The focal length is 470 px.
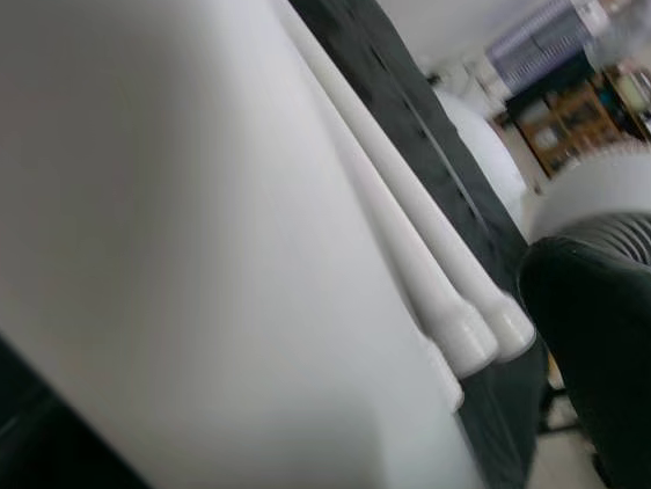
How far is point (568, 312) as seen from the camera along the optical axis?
8.1 centimetres

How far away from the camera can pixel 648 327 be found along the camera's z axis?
6.2 centimetres

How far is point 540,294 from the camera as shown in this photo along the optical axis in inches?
3.51

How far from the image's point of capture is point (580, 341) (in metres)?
0.077

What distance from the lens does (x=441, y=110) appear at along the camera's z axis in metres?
0.683

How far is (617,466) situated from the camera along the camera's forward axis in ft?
0.223

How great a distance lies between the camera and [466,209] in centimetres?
54.0

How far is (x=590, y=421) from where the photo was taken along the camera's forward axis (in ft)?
0.246
